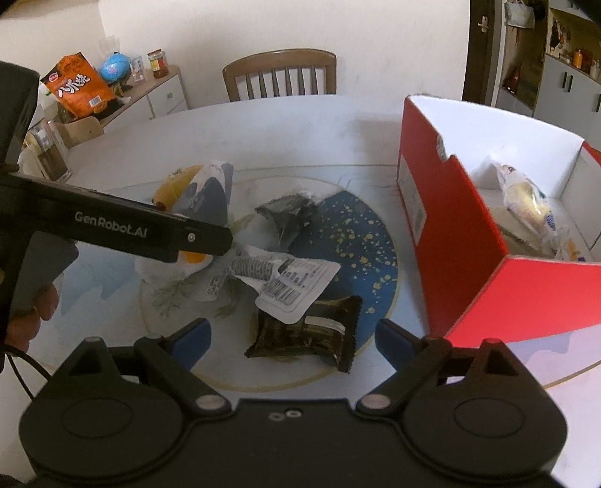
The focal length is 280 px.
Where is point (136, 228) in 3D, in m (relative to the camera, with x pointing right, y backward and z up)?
(-0.073, -0.113, 0.013)

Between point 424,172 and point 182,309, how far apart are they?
9.20 inches

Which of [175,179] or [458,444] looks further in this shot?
[175,179]

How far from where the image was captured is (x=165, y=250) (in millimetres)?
127

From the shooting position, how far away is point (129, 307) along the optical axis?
22.9 cm

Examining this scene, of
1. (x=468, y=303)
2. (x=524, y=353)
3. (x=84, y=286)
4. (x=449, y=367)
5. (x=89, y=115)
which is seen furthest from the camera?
(x=89, y=115)

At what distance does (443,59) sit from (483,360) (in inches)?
51.85

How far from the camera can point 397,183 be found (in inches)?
11.76

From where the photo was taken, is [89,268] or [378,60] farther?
[378,60]

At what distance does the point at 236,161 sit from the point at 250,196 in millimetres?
90

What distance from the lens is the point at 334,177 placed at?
0.323 m

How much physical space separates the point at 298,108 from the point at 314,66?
66.6cm

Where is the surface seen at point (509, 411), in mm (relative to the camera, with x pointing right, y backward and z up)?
(49, -42, -36)

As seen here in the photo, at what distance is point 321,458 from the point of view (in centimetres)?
4.0

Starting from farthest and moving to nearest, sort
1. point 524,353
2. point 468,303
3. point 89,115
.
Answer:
point 89,115, point 524,353, point 468,303

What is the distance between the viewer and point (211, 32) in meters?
0.847

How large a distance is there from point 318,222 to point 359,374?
153 mm

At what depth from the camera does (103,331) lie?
0.212m

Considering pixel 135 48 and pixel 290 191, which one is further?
pixel 135 48

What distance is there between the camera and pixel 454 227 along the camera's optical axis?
0.151 metres

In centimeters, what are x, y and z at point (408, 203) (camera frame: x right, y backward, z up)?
(11.2, -25.8, 5.2)

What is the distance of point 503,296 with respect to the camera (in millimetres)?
116

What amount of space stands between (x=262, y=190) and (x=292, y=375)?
0.214m
